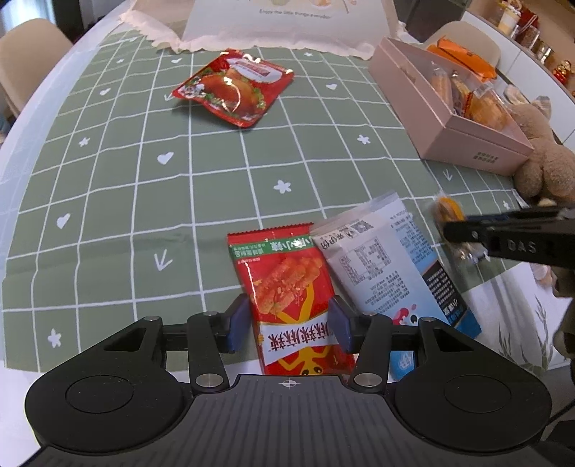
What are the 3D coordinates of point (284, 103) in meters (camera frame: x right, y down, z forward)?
(-0.005, -0.144, 0.267)

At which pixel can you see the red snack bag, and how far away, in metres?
[288,287], 0.153 metres

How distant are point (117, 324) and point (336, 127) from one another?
0.263 meters

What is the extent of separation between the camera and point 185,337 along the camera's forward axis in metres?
0.085

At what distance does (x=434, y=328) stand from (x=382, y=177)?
0.183 metres

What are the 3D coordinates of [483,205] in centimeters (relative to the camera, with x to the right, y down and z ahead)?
(22.9, -3.7, 25.4)

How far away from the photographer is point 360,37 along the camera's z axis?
0.362 meters

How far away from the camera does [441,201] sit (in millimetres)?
221

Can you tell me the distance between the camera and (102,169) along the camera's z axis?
0.195 meters

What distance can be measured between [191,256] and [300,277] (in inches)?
2.97

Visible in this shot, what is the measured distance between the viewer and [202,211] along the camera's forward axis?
19.2 centimetres

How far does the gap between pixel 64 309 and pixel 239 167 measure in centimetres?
18.1

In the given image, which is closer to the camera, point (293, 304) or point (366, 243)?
point (293, 304)

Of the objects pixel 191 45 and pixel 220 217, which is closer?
pixel 220 217

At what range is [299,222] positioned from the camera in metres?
0.201

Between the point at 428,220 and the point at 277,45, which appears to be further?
the point at 277,45

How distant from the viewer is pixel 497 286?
207 mm

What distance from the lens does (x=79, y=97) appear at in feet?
0.788
